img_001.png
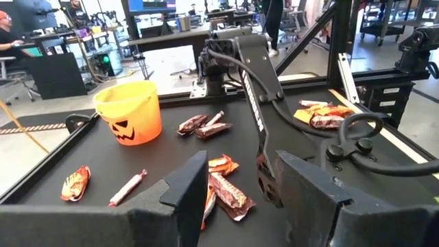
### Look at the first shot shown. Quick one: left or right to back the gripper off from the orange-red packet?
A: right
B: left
A: right

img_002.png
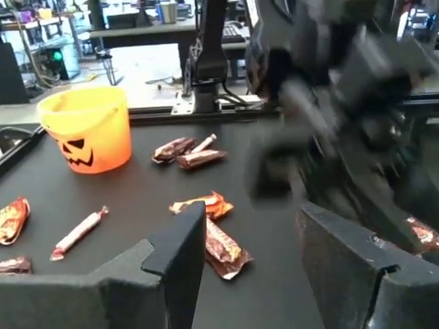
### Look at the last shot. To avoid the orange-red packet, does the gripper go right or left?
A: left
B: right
B: right

